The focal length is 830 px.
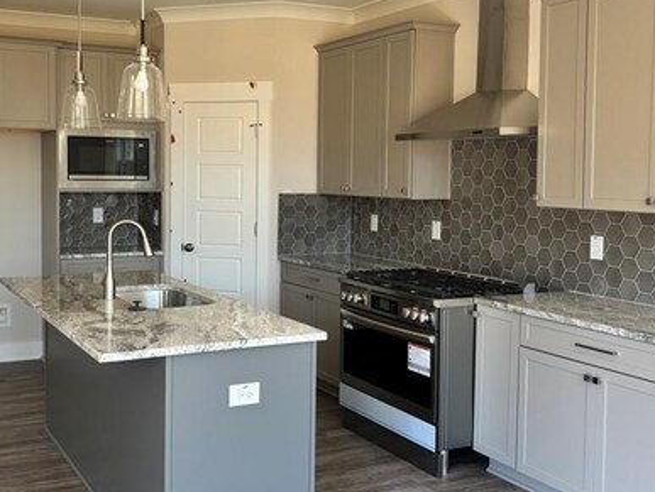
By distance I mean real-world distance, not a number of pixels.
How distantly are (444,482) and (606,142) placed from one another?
1846mm

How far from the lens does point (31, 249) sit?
6.63 m

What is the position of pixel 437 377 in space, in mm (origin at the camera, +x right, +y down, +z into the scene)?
(552, 664, 4263)

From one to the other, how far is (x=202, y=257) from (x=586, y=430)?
130 inches

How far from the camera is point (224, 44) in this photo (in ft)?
20.0

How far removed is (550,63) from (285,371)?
2063mm

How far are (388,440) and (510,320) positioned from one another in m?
1.08

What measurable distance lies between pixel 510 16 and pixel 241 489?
2.97 m

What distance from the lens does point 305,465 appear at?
3333mm

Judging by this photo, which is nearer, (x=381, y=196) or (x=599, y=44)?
(x=599, y=44)

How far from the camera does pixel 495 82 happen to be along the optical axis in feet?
15.4

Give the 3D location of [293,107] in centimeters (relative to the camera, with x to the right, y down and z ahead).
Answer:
(-25, -104, 613)

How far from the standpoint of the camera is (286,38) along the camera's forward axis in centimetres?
606

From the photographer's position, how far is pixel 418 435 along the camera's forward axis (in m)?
4.41

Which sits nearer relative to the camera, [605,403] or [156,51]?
[605,403]

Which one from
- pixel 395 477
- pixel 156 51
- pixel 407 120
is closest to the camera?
pixel 395 477

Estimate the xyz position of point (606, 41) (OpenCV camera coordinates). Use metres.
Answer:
(1.27, -0.93, 3.82)

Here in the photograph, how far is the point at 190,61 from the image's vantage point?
612cm

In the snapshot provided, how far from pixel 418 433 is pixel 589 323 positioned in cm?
120

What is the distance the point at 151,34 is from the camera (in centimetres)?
638

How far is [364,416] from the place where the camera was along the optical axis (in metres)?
4.88

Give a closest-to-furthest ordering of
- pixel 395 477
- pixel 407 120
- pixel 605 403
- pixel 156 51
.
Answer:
pixel 605 403 → pixel 395 477 → pixel 407 120 → pixel 156 51

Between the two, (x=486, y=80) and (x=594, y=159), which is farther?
(x=486, y=80)
